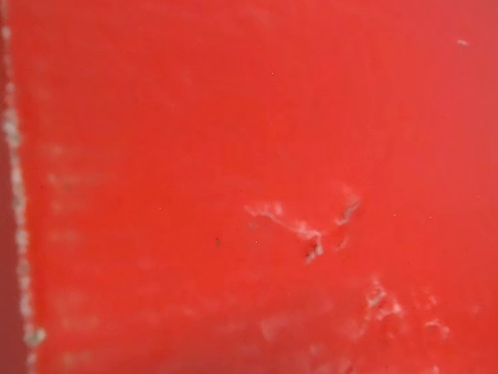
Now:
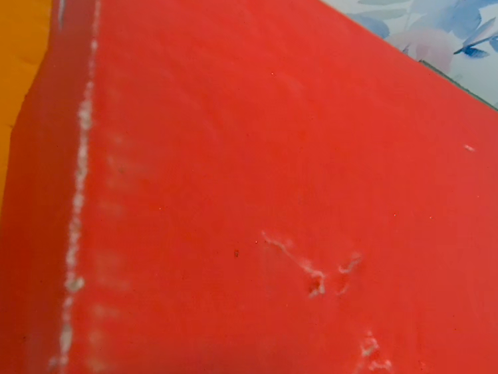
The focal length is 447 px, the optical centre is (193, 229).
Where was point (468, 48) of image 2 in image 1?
out of view
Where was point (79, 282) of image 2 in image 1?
moved
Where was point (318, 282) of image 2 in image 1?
moved
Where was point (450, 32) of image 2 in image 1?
out of view
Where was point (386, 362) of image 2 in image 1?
moved
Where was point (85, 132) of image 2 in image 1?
moved
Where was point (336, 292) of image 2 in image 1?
moved
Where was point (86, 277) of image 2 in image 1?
moved
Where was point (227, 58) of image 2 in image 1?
moved
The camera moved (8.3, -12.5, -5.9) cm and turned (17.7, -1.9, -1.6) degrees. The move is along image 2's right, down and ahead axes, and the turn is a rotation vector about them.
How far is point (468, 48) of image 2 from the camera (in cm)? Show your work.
In image 1: out of view, so can't triangulate
Estimated depth ≈ 56.7 cm
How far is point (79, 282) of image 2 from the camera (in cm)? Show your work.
In image 1: it moved, so can't triangulate
Estimated depth ≈ 7.2 cm
